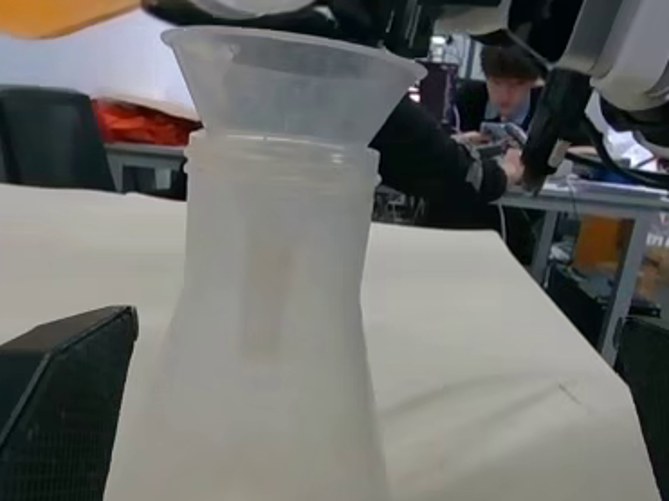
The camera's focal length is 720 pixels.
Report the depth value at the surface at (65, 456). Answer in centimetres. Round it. 7cm.
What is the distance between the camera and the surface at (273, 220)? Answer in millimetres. 143mm.
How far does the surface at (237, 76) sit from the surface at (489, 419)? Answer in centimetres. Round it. 28cm.
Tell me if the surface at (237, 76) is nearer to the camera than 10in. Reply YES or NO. YES.
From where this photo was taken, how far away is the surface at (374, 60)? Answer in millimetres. 134mm.
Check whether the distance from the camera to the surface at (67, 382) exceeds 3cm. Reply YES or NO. YES.
